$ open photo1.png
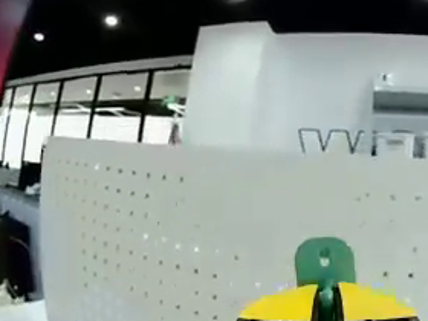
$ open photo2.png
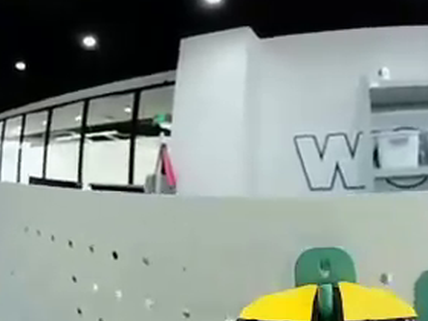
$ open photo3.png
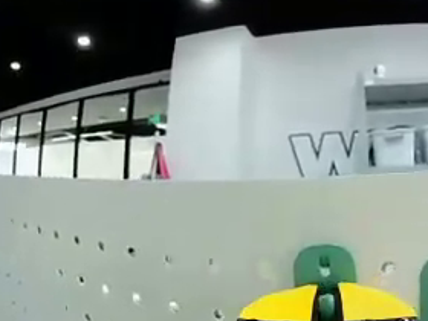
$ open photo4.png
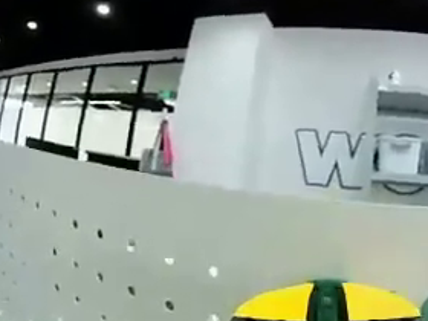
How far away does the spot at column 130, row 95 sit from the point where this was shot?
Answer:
409 centimetres
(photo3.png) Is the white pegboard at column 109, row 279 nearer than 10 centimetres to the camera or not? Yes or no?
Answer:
no
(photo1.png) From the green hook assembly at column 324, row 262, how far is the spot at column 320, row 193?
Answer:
19 centimetres
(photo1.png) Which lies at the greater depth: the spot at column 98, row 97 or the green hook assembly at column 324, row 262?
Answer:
the spot at column 98, row 97
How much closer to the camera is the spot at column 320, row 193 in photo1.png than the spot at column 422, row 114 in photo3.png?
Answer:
181 centimetres
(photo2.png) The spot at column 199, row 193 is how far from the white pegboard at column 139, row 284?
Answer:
246 centimetres
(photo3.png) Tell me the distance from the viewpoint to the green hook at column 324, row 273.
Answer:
12 centimetres
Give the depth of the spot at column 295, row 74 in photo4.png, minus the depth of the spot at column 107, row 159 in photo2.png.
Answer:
-162 centimetres
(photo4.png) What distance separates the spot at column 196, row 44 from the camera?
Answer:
281 centimetres
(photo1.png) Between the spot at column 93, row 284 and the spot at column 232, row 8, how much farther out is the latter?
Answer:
271 centimetres
